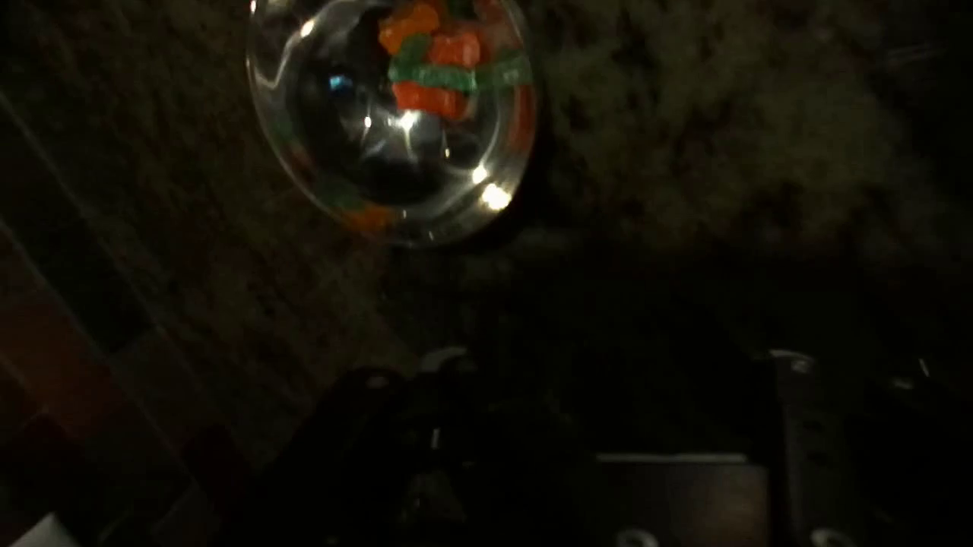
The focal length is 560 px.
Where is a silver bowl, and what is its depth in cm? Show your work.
Pixel: (410, 173)
Endpoints: (248, 32), (510, 200)
Size in the image = √((510 - 248)² + (200 - 32)²) = 311 px
Real size ≈ 14.3 cm
Depth = focal length × real size / size in the image = 560 × 14.3 / 311 = 25.7 cm
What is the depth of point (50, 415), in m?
0.374
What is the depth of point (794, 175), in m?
0.220
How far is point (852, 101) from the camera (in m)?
0.201
